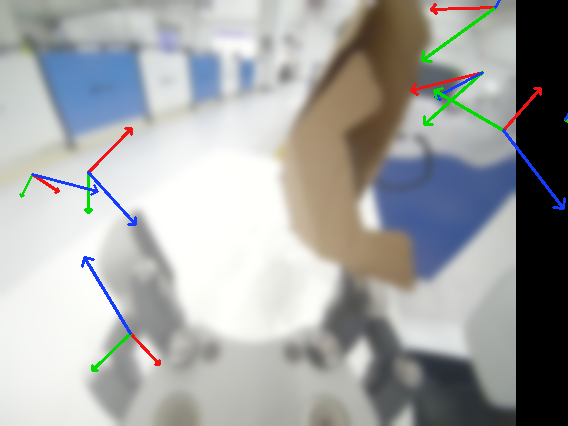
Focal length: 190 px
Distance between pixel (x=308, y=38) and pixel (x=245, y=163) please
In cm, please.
Looks like 751.8 cm.
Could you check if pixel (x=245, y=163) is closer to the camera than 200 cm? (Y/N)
Y
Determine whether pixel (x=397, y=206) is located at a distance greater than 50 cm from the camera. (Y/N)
Y
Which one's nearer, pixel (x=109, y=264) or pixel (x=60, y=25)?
Pixel (x=109, y=264).
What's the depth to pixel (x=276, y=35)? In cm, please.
The depth is 517.1 cm.
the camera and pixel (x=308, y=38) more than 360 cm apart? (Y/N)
Y
